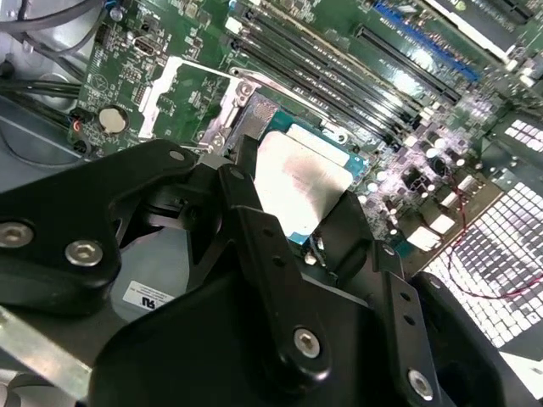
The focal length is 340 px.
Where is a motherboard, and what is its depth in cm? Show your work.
Pixel: (368, 97)
Endpoints: (74, 125), (495, 125)
Apparent size = 495 - 74 = 421 px
Actual size: about 32.0 cm
Distance from the camera = focal length * actual size / apparent size = 340 * 32.0 / 421 = 25.8 cm
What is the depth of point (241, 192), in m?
0.104
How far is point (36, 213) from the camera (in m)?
0.066
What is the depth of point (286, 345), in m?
0.061
